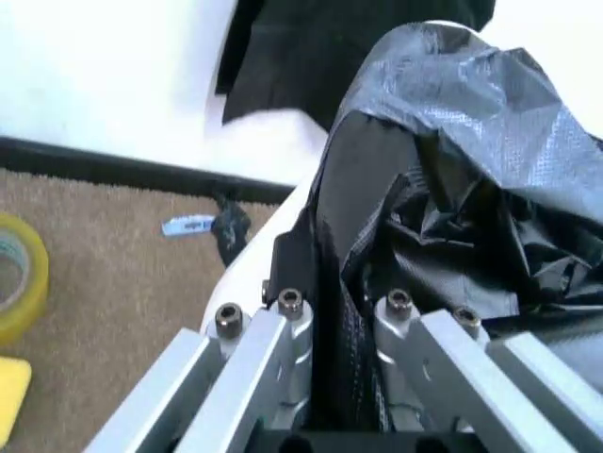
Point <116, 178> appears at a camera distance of 49.3 cm.
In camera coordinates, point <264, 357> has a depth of 7.1 cm.
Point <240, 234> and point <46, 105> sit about 32.7 cm from each other.
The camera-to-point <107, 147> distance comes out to 45.6 cm.
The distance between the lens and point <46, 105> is 38.1 cm.
